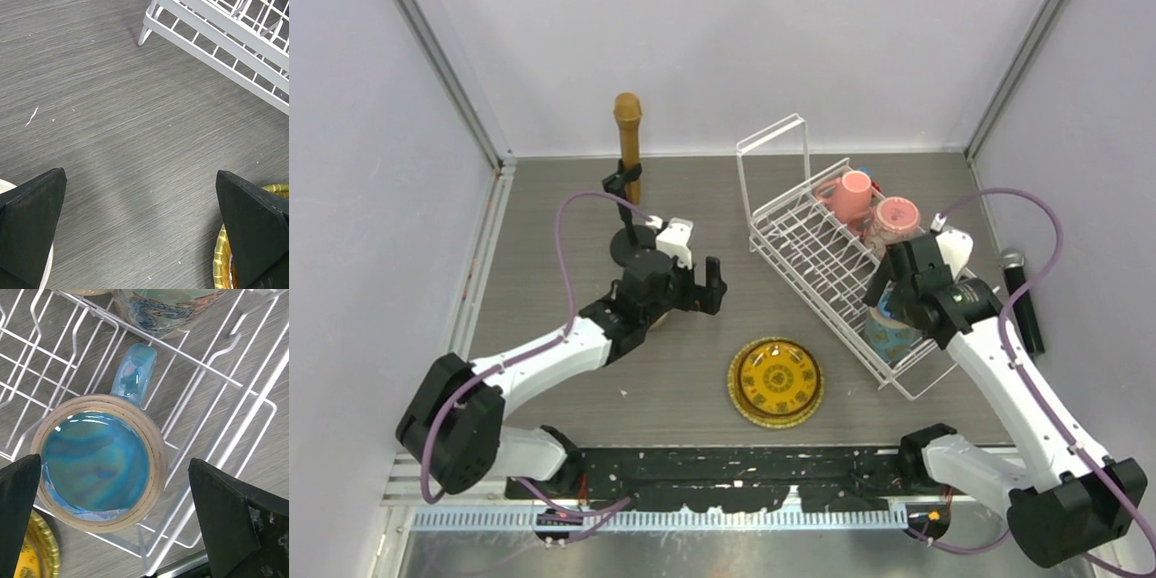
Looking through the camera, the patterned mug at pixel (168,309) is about 149 mm away.
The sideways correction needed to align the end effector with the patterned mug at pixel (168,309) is 32 mm right.
